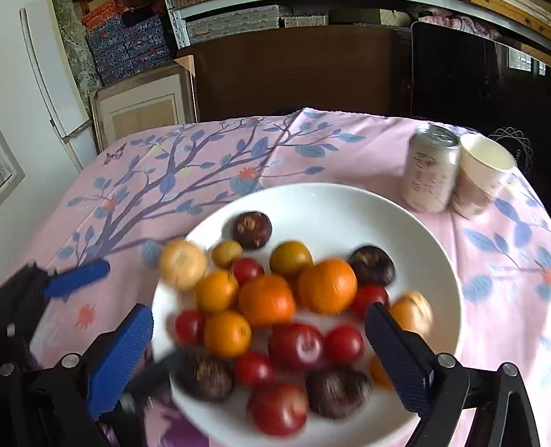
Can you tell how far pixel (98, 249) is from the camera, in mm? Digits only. 303
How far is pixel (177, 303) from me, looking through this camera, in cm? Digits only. 21.4
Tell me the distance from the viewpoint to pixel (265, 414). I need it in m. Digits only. 0.127
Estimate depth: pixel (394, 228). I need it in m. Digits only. 0.240
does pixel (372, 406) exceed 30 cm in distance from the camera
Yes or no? No
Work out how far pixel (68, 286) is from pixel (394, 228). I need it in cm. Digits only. 28.8
